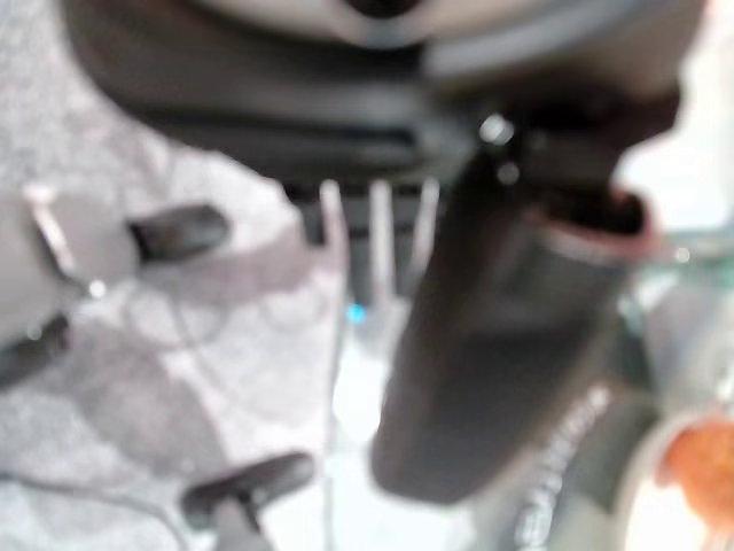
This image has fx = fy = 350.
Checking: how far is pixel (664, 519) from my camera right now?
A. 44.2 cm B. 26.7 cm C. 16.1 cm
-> B
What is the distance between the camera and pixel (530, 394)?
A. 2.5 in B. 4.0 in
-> A
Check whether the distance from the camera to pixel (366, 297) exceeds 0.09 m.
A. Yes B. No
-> A
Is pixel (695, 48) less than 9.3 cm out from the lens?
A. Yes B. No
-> A
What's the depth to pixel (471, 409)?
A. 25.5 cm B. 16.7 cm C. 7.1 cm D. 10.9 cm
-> C
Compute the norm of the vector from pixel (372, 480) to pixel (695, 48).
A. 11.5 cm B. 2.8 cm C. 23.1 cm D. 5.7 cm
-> A
